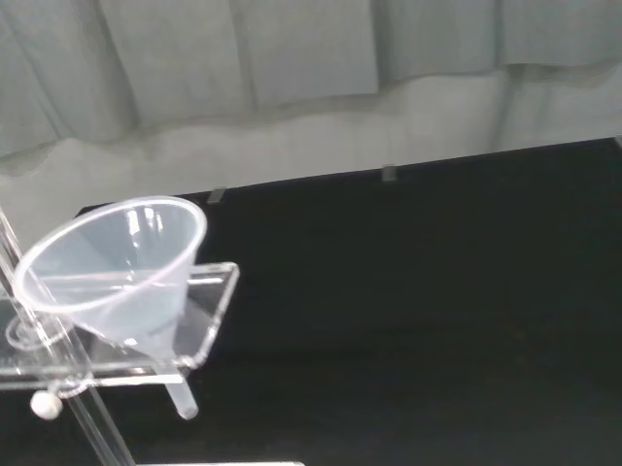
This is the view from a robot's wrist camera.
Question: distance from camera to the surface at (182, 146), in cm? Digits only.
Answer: 116.0

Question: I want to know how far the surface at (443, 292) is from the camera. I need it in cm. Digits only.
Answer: 56.6

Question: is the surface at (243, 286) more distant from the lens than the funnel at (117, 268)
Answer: yep

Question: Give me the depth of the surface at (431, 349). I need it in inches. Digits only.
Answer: 19.8

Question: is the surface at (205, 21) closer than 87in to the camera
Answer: yep

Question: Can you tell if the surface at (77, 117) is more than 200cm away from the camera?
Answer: nope

